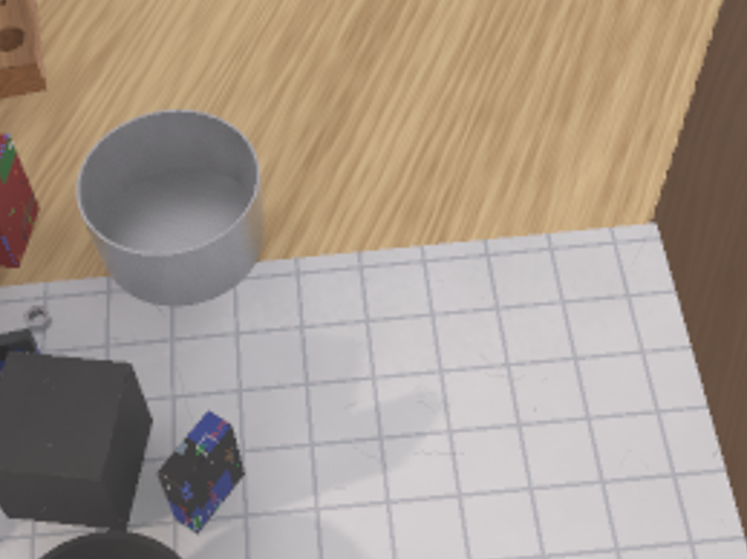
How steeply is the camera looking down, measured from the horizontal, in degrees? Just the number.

56

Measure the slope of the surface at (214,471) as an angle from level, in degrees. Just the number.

89

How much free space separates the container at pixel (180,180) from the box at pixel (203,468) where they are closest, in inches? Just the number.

3.6

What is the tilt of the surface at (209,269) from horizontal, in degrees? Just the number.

87

